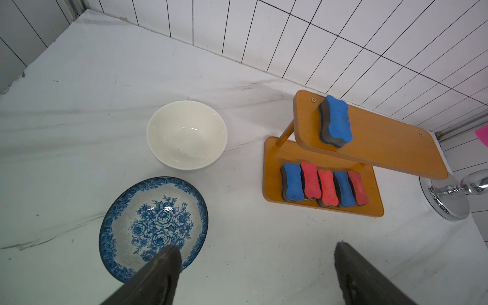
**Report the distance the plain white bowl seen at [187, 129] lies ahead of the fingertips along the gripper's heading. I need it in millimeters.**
~244 millimeters

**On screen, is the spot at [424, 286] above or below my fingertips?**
Below

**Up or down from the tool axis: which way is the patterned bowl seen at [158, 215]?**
Down

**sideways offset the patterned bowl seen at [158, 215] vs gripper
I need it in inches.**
Left: 5.5 inches

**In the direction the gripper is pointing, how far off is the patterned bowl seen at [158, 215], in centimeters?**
~12.6 centimeters

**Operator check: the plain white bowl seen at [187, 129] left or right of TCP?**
Left

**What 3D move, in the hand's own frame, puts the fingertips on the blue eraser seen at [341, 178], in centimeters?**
Right: 18.8 centimeters, down: 12.0 centimeters and forward: 23.9 centimeters

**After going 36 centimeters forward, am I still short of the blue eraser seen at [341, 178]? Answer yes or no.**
No

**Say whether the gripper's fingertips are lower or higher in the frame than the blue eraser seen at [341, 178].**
Lower

